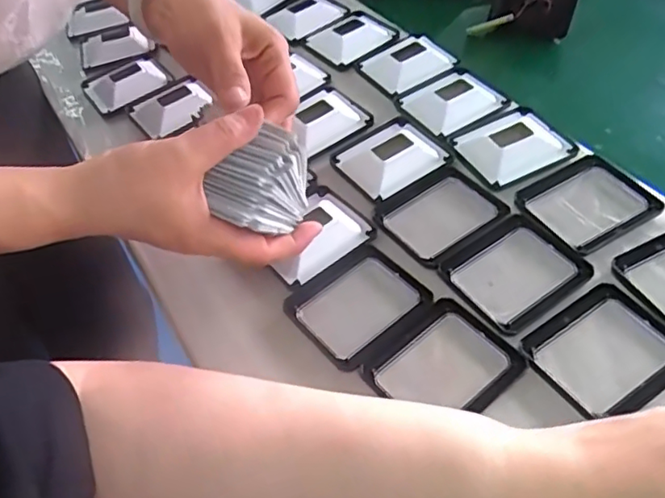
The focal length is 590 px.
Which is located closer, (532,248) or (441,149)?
(532,248)

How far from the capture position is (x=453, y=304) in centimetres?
39.2

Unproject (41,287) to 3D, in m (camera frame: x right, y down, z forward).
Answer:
(-0.181, 0.024, 0.358)

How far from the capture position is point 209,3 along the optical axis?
37.3 cm

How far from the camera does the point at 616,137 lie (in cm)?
51.1

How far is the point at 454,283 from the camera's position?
403mm

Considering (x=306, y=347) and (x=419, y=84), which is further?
(x=419, y=84)

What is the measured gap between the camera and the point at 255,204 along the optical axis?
1.118 ft

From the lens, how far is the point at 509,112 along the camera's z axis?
0.509m

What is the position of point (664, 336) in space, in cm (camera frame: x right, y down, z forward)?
(20.1, 5.3, 37.2)

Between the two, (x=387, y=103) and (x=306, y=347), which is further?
(x=387, y=103)

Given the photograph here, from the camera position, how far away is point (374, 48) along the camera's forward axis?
593mm

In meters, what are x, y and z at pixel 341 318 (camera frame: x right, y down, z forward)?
(0.006, 0.046, 0.391)

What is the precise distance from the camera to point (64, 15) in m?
0.372

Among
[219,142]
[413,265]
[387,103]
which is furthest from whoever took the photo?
[387,103]

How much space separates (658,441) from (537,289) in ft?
0.594

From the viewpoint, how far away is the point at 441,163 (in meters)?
0.479

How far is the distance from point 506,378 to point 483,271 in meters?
0.081

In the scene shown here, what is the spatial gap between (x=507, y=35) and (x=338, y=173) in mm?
263

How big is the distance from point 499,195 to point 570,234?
0.058 m

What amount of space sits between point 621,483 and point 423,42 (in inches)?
18.40

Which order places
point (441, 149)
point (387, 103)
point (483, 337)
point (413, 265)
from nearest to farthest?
point (483, 337) → point (413, 265) → point (441, 149) → point (387, 103)

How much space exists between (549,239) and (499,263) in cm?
4.1
